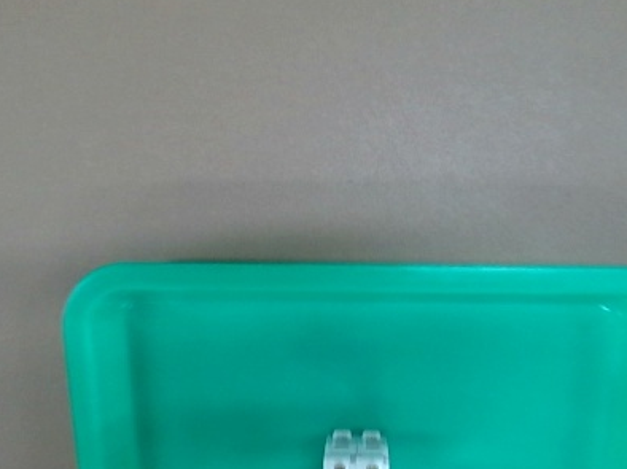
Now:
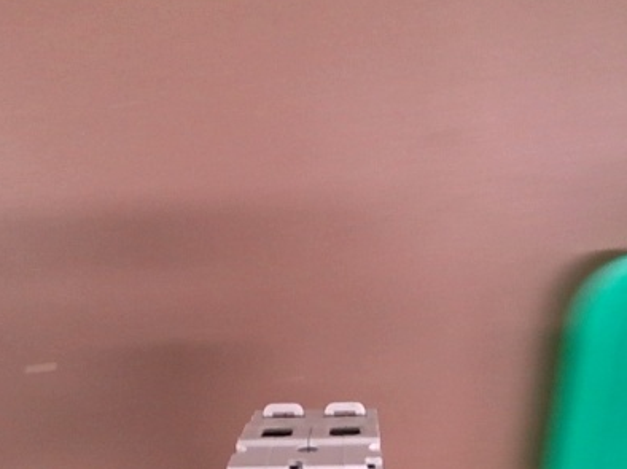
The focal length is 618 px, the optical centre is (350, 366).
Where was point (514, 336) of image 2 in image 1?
[40, 345]
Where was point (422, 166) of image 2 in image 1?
out of view
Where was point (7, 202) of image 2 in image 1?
out of view
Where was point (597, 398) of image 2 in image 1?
[126, 399]
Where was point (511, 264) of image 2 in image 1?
[21, 282]
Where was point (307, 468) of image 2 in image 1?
moved
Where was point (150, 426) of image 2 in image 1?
out of view
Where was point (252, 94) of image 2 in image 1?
out of view
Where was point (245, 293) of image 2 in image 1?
out of view
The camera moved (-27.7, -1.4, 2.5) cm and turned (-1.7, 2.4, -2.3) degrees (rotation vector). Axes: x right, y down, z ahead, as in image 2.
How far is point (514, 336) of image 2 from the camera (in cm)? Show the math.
Match in image 1: (40, 345)
Lens distortion: small
Corrected for the turn = (40, 345) rotated by (1.7, -2.4, 2.3) degrees = (8, 313)
Disparity in x = 8 - 514 = -506 px
Pixels from centre = 8 - 350 = -342 px
Depth = (focal length * move right - pixels from centre * move ahead) / disparity = (618 * (-27.7) - (-342) * 2.5) / (-506) = (-17118.6 - (-855)) / (-506) = -16263.6 / (-506) = 32.1 cm
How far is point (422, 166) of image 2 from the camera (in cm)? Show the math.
Match in image 1: out of view, so can't triangulate
Estimated depth: about 29.5 cm
